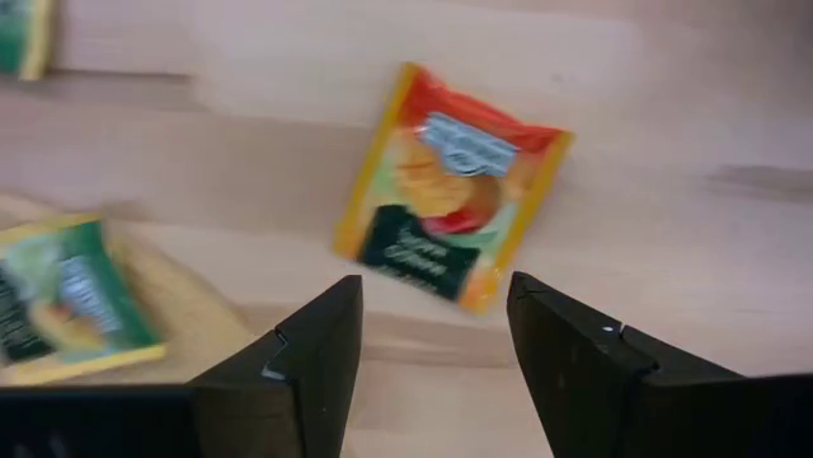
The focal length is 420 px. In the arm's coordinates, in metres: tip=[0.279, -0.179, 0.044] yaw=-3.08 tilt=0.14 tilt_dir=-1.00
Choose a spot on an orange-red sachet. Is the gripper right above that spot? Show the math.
Orange-red sachet: at (447, 188)
Going straight down, the gripper lands at: (440, 243)
Gap right in the picture ≈ 0.002 m
Gap up in the picture ≈ 0.021 m
Picture right, in the arm's axes = (cos(yaw), sin(yaw)) = (cos(-3.08), sin(-3.08)) = (-0.998, -0.062)
Picture up, in the arm's axes = (-sin(yaw), cos(yaw)) = (0.062, -0.998)
Move = gap right × picture right + gap up × picture up = 0.002 × (-0.998, -0.062) + 0.021 × (0.062, -0.998) = (-0.001, -0.021) m
Target = tip + move = (0.279, -0.179) + (-0.001, -0.021) = (0.278, -0.200) m
Distance to move = √((-0.001)² + (-0.021)²) = 0.021 m
Lined up (within 0.02 m)? 0.021 ≥ 0.02, so no
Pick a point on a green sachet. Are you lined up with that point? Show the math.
Green sachet: at (64, 299)
Going straight down, the gripper lands at: (440, 243)
Gap right in the picture ≈ -0.147 m
Gap up in the picture ≈ -0.023 m
Picture right, in the arm's axes = (cos(yaw), sin(yaw)) = (cos(-3.08), sin(-3.08)) = (-0.998, -0.062)
Picture up, in the arm's axes = (-sin(yaw), cos(yaw)) = (0.062, -0.998)
Move = gap right × picture right + gap up × picture up = -0.147 × (-0.998, -0.062) + (-0.023) × (0.062, -0.998) = (0.145, 0.032) m
Target = tip + move = (0.279, -0.179) + (0.145, 0.032) = (0.424, -0.147) m
Distance to move = √(0.145² + 0.032²) = 0.148 m
Lined up (within 0.02 m)? 0.148 ≥ 0.02, so no
